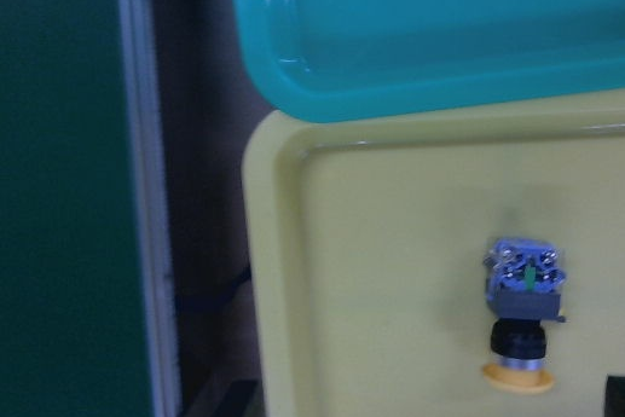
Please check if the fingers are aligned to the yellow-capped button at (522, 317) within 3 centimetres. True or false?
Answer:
False
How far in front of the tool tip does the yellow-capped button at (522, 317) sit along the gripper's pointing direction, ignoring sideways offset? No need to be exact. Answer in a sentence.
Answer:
The gripper's remaining advance to be level with the yellow-capped button at (522, 317) is 12 centimetres.
